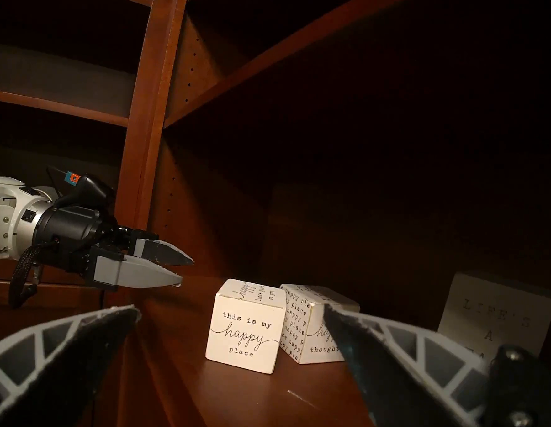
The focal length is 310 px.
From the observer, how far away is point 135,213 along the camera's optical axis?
55.8 centimetres

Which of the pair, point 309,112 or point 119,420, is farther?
point 119,420

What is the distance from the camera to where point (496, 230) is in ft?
1.13

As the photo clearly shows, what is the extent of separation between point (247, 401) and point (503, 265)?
1.006 ft

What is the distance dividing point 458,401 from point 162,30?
0.71m

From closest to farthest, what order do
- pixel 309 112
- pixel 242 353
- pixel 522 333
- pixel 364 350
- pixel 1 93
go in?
pixel 364 350
pixel 522 333
pixel 242 353
pixel 309 112
pixel 1 93

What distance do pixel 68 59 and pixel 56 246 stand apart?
0.68 metres

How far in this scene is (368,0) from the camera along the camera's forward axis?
16.7cm

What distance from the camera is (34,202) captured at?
0.30 m

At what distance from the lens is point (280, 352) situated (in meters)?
0.37

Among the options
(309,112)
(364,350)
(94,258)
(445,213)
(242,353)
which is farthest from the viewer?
(445,213)

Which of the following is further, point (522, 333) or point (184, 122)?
point (184, 122)

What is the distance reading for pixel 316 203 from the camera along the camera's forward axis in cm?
60.2

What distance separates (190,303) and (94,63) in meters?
0.70

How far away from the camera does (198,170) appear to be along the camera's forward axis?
0.62 metres

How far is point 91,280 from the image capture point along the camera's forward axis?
0.856ft

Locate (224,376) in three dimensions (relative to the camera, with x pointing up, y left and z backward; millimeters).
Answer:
(-163, 48, -287)

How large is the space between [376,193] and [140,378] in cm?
44.6

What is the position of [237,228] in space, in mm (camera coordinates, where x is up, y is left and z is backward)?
(-31, 83, -686)

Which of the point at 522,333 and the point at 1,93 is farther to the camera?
the point at 1,93

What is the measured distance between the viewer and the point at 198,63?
602mm

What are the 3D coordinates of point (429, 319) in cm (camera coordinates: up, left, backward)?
(-13.3, -20.0, -38.9)

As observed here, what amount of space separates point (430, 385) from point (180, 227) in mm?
595
